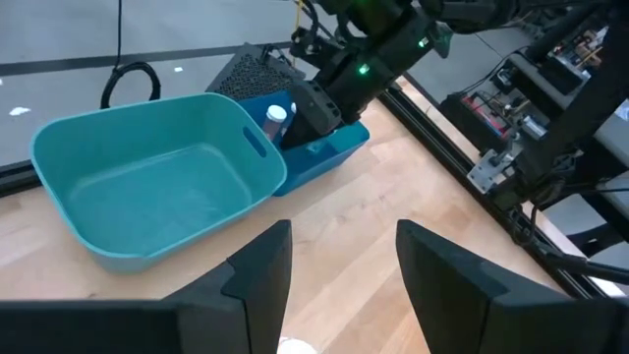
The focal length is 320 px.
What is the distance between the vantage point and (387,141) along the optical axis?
0.63 meters

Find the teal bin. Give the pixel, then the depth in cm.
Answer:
(158,187), 35.8 cm

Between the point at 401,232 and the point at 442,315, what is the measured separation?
0.098 feet

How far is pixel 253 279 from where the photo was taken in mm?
66

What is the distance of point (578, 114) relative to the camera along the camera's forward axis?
471 millimetres

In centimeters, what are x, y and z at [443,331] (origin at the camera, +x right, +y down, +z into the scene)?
(3.0, 3.6, 7.6)

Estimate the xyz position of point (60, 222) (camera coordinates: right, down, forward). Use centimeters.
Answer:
(-24.4, 4.1, 29.9)

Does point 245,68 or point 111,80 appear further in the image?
point 111,80

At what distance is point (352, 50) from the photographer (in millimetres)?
334

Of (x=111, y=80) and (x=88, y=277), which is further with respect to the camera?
(x=111, y=80)

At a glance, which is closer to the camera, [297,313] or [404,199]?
[297,313]

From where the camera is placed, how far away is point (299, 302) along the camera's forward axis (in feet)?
1.17

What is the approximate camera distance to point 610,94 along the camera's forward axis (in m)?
0.42

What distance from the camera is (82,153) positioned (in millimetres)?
305

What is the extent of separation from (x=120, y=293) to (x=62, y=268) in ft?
0.17

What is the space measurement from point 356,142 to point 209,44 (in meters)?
1.76

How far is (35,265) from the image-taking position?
0.27 m

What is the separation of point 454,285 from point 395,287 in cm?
38.7
